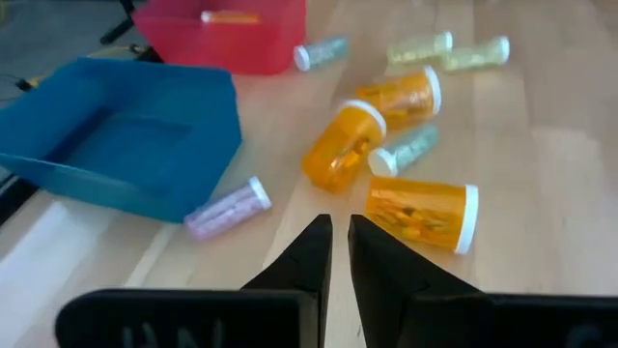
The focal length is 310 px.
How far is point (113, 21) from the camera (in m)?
2.767
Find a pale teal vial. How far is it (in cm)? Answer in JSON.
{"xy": [406, 150], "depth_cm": 25.2}
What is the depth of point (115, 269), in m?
0.233
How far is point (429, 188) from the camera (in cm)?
20.9
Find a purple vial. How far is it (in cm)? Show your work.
Location: (229, 207)
Endpoints: (190, 231), (263, 190)
Size in the image = sqrt((263 - 190)^2 + (231 - 190)^2) = 84 px
Actual size ≈ 6.1 cm
Depth = focal length * actual size / size in the image = 310 * 6.1 / 84 = 22.5 cm
